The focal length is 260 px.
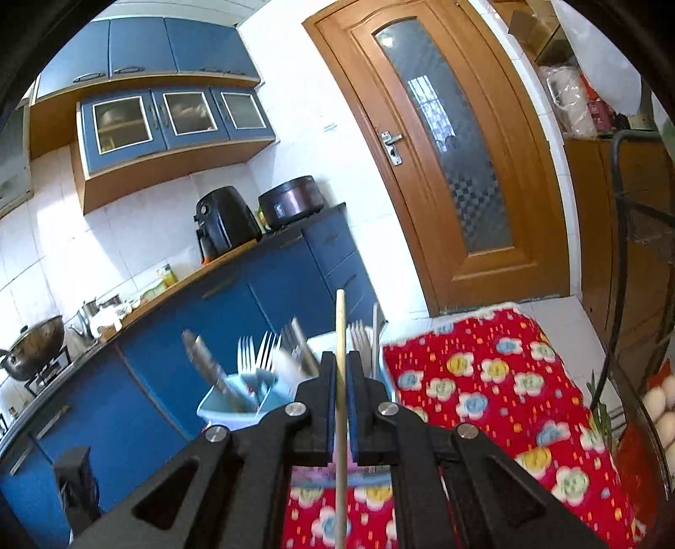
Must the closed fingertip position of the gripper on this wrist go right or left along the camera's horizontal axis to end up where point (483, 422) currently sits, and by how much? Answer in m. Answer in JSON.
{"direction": "right", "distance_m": 0.157}

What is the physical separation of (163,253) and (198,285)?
565mm

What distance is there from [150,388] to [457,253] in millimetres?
1392

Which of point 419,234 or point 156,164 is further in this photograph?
point 419,234

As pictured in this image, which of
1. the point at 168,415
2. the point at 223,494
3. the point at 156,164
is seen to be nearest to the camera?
the point at 223,494

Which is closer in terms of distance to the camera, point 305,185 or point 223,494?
point 223,494

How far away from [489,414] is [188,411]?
70.3 centimetres

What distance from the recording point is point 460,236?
1184 millimetres

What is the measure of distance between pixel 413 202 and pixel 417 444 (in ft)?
4.25

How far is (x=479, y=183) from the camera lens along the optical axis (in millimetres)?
1016

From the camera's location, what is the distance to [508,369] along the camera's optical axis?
265 mm

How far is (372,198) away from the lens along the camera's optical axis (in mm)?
1298

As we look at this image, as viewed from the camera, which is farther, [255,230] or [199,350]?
[255,230]

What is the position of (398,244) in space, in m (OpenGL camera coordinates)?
(0.328, 0.266, -1.362)

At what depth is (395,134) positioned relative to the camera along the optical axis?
41.95 inches

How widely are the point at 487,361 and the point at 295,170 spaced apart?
1.44 metres

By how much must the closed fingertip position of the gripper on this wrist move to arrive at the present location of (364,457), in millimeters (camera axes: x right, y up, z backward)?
(7, -11, 65)

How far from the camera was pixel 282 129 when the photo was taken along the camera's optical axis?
1.29 m

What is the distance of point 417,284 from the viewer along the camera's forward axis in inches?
56.28

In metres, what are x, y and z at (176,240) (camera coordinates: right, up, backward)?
(-0.790, 0.259, -1.072)

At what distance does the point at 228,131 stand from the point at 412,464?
4.623ft

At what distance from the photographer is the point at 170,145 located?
76.9 centimetres

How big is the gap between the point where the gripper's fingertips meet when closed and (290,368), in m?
0.08

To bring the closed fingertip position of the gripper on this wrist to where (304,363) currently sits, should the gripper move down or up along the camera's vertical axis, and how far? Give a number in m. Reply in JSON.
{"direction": "down", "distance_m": 0.025}

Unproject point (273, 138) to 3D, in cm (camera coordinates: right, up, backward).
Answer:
(-38.3, 91.3, -129.9)

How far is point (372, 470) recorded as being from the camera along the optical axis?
199 mm

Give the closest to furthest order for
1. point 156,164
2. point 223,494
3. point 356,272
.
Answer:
1. point 223,494
2. point 156,164
3. point 356,272
